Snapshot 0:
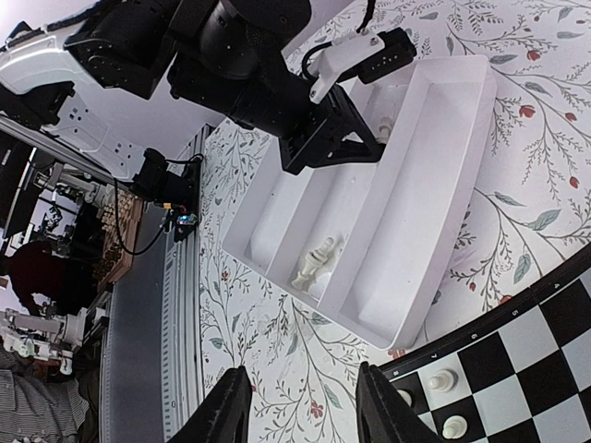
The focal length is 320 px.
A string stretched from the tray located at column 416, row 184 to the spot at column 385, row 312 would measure twelve centimetres.
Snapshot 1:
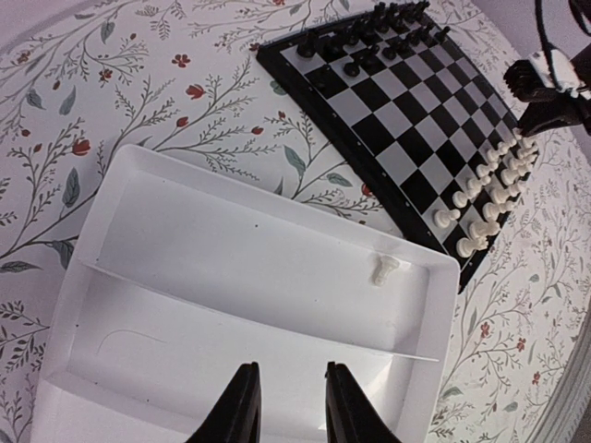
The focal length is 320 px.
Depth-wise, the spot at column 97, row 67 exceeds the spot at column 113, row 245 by three centimetres.
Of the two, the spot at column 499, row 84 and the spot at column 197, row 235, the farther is the spot at column 499, row 84.
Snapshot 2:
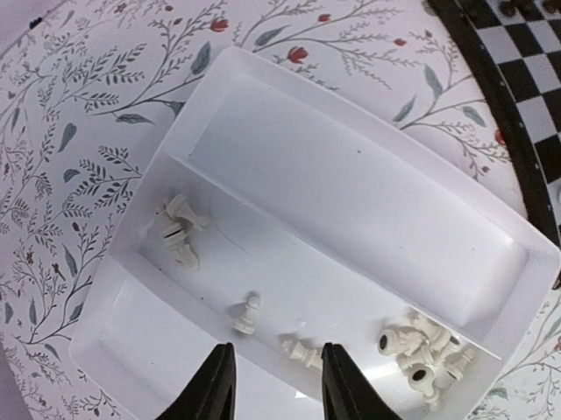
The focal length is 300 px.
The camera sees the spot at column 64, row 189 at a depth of twenty-three centimetres.
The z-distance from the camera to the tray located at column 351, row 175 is nineteen centimetres.
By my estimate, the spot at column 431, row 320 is seventeen centimetres from the camera.
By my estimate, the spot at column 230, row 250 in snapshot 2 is twenty centimetres from the camera.
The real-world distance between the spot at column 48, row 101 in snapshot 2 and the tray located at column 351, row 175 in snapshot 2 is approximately thirty-one centimetres.
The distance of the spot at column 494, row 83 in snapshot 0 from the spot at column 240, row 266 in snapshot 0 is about thirty-six centimetres.
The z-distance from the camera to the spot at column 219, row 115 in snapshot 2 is twenty centimetres.
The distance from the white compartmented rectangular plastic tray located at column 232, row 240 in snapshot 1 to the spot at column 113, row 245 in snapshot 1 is eight centimetres.
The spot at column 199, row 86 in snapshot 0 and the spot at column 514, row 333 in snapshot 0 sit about twenty-seven centimetres from each other.
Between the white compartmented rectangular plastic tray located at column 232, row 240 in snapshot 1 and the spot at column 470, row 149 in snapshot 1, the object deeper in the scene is the spot at column 470, row 149 in snapshot 1.
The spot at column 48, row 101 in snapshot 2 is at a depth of twenty-four centimetres.
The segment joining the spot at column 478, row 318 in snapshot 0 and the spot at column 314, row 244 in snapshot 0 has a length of nineteen centimetres.
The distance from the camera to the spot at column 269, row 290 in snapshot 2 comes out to nineteen centimetres.
